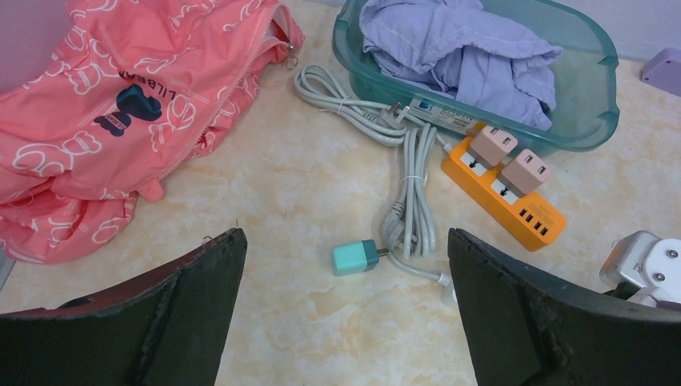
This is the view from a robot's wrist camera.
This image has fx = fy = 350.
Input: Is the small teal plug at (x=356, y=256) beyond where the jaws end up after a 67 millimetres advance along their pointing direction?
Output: yep
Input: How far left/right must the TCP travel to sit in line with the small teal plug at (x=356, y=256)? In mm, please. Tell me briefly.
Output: From here, 10 millimetres right.
